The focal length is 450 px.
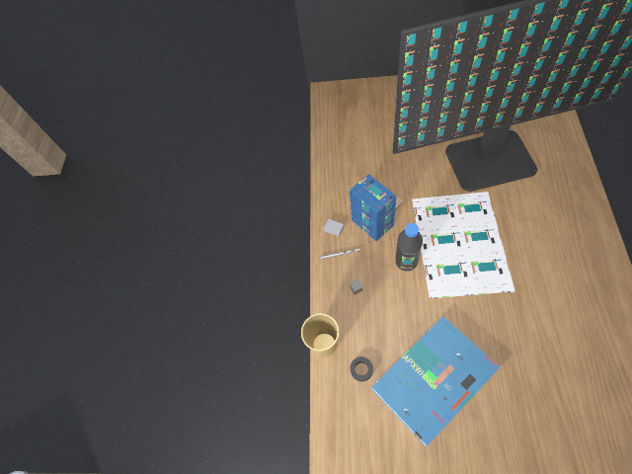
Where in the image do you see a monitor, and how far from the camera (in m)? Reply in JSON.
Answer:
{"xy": [507, 79], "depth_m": 1.018}

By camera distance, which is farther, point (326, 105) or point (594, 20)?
point (326, 105)

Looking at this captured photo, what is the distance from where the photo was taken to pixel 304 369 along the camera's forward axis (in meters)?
1.873

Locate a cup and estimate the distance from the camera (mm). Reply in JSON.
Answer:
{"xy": [320, 334], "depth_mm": 1113}

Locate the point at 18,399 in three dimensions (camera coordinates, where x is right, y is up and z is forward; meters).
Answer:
(-1.286, -0.701, 1.945)

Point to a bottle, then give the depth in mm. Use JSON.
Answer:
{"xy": [409, 248], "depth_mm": 1061}

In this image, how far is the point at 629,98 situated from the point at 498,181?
1661mm

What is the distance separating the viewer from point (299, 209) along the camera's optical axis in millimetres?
2241

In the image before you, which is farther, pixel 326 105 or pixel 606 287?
pixel 326 105

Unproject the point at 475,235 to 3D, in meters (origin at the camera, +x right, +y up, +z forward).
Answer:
(0.424, 0.004, 1.199)

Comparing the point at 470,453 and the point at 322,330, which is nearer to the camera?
the point at 470,453

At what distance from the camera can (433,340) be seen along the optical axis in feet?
3.470

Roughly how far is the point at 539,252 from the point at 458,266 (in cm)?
21.0

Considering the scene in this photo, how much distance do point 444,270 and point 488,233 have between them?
161 mm

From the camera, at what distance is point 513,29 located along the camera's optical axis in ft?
2.941

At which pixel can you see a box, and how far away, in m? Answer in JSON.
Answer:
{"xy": [372, 206], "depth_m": 1.096}

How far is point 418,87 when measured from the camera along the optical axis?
979 mm

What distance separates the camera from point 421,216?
1.242 meters

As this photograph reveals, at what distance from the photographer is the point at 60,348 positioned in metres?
2.034

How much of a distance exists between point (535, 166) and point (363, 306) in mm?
635

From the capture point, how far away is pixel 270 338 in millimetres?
1952
